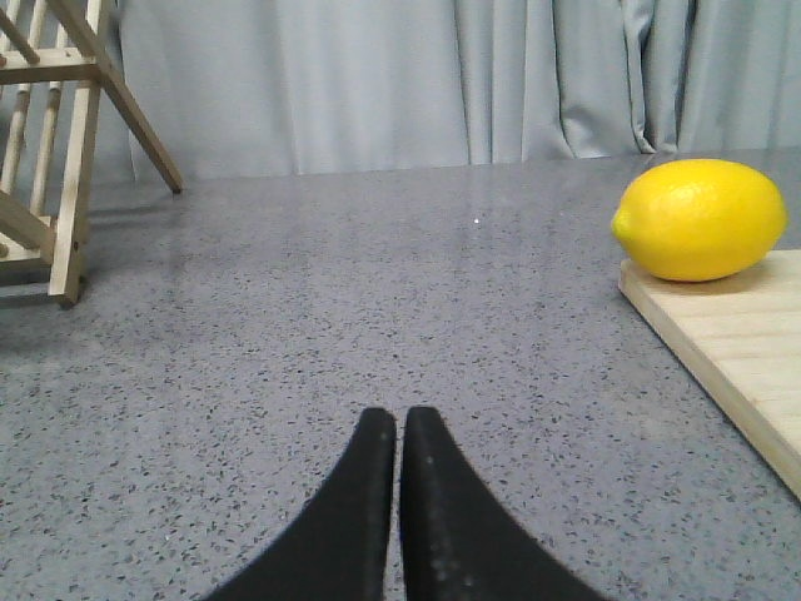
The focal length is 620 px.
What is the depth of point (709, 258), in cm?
31.1
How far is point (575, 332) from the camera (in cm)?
33.3
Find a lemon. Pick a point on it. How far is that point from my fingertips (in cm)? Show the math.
Where the fingertips would meet: pixel (399, 450), depth ≈ 11.6 cm
Lemon: pixel (696, 219), depth ≈ 30.5 cm
Forward = object depth − fingertip depth = 30.5 − 11.6 = 18.9 cm
Right of the fingertips ≈ 14.5 cm
Down from the fingertips ≈ -6.0 cm
Total distance = √(forward² + right² + down²) = √(18.9² + 14.5² + (-6.0)²) = 24.6 cm
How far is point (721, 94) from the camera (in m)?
0.68
